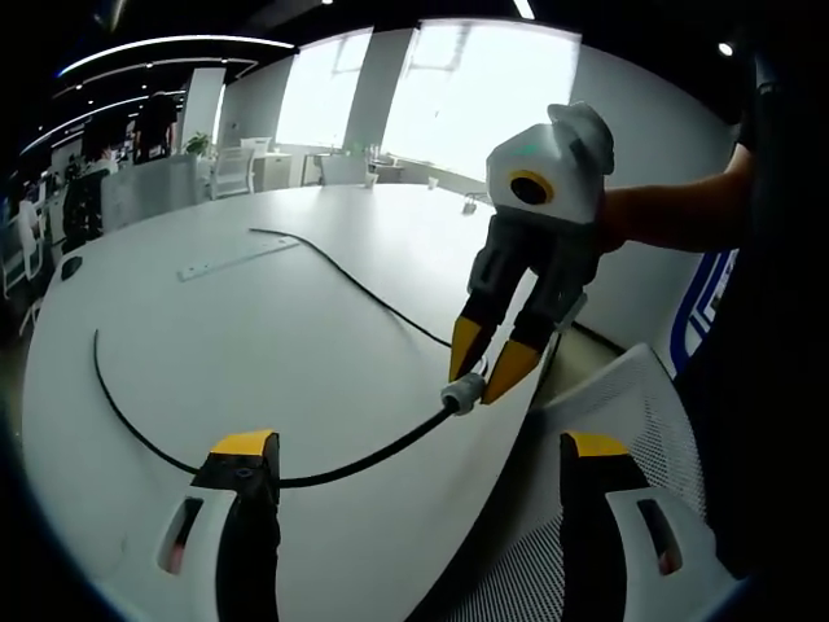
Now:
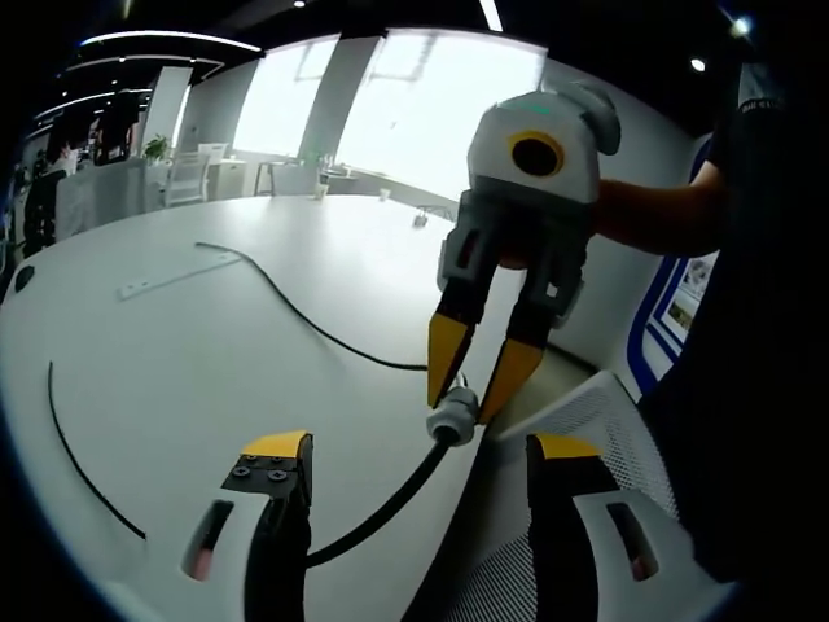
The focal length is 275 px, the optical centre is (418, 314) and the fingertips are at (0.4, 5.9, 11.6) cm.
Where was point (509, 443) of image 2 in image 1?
[554, 412]
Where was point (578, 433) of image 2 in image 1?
[618, 402]
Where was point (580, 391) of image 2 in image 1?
[621, 364]
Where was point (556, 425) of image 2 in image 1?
[598, 395]
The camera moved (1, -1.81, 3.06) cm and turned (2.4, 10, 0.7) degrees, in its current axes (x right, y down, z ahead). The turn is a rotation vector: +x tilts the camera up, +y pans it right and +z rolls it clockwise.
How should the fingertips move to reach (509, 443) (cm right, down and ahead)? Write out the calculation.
Same point in image 1: (554, 412)
Lens distortion: too large to triangulate
Depth by eye: about 30.6 cm
Right of the camera: about 11.5 cm
Down from the camera: about 16.4 cm
Offset = (right, down, depth) - fingertips = (11.5, 16.4, 30.6) - (0.4, 5.9, 11.6) = (11.1, 10.5, 19.0) cm
If I closed now, would that point be between the fingertips? no
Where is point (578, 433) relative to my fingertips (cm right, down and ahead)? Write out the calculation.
Same point in image 1: (618, 402)
Lens distortion: too large to triangulate
Depth by eye: about 23.3 cm
Right of the camera: about 16.8 cm
Down from the camera: about 12.5 cm
Offset = (right, down, depth) - fingertips = (16.8, 12.5, 23.3) - (0.4, 5.9, 11.6) = (16.4, 6.6, 11.7) cm
If I closed now, would that point be between the fingertips? no
